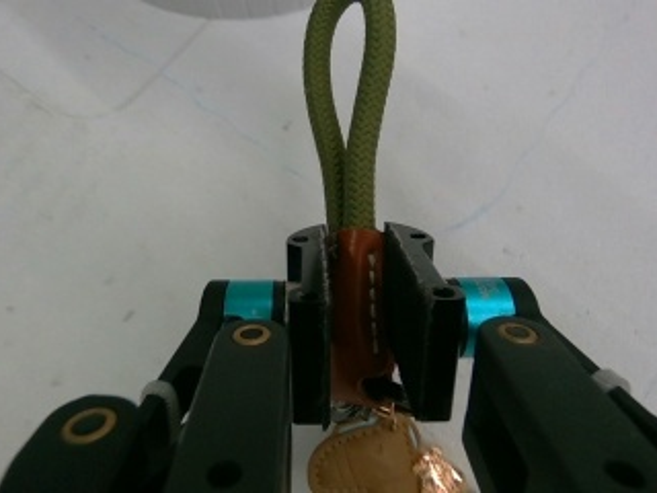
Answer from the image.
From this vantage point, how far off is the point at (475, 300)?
From where the picture was taken, the point at (475, 300) is about 8.3 centimetres away.
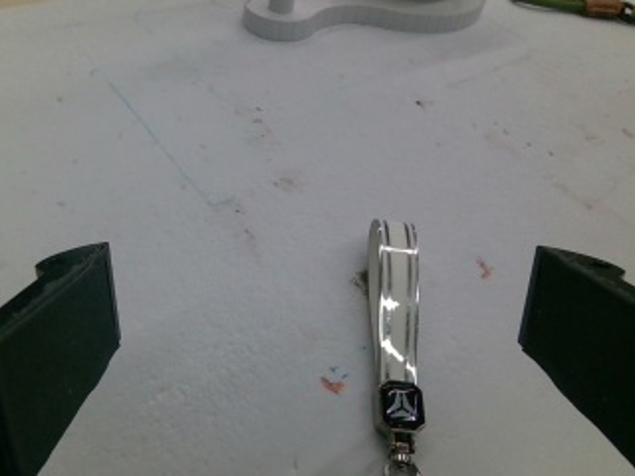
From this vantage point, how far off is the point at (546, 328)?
From where the picture was taken, the point at (546, 328) is about 8.8 centimetres away.
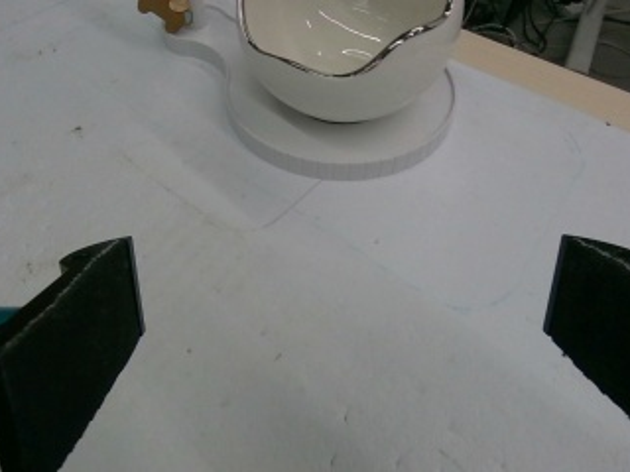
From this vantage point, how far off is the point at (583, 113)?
From where the picture was taken, the point at (583, 113) is about 32.1 centimetres away.
